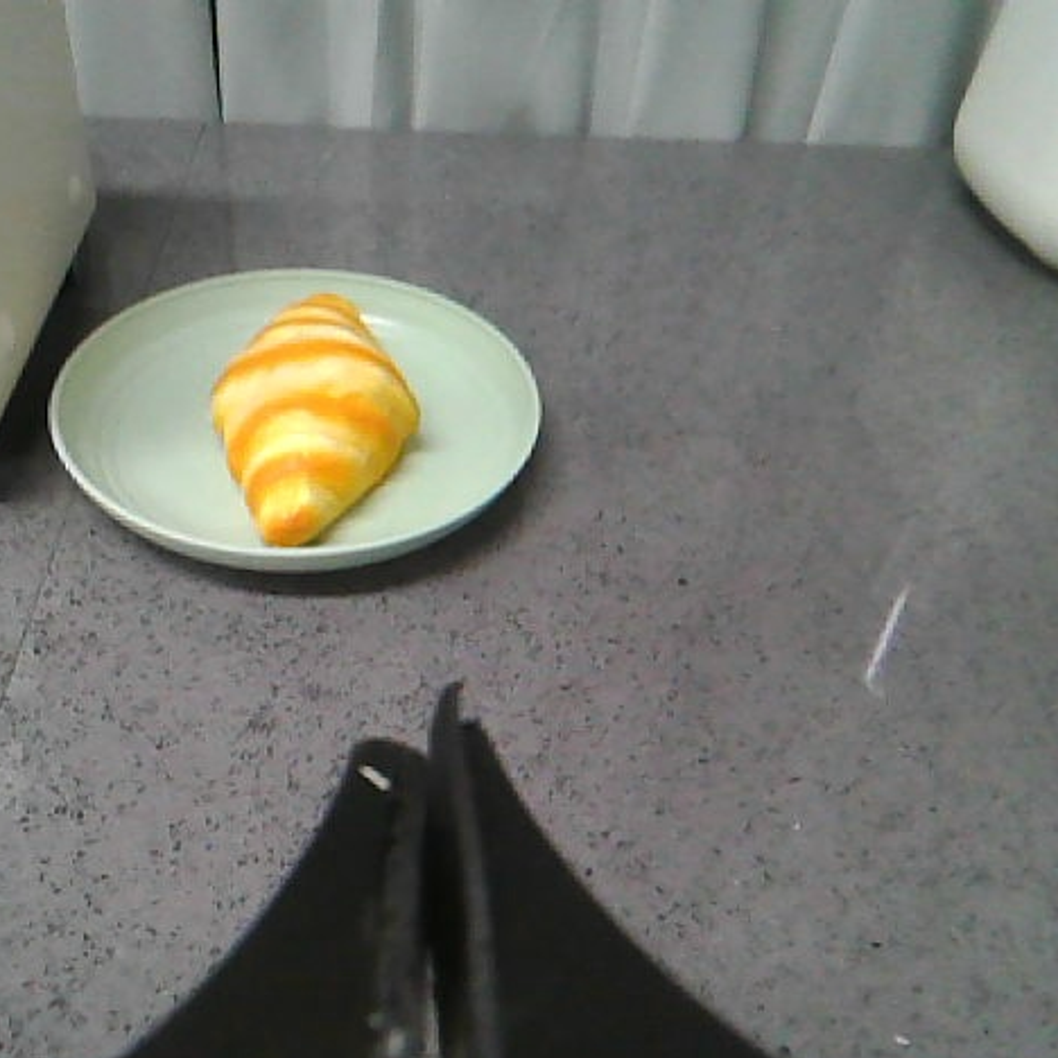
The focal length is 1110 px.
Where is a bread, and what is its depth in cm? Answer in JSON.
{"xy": [315, 412], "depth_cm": 41.7}
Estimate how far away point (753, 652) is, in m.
0.394
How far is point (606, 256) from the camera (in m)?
0.604
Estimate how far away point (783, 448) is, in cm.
48.3
